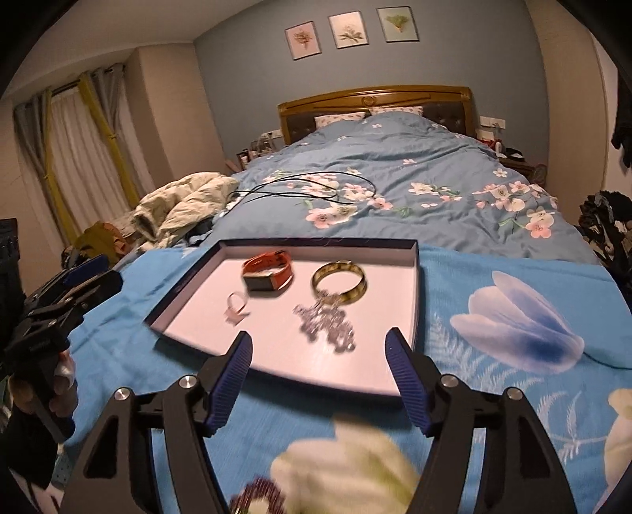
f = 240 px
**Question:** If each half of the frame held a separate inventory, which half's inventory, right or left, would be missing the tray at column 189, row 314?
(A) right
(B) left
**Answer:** A

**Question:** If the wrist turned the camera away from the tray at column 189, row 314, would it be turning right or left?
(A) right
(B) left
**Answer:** A

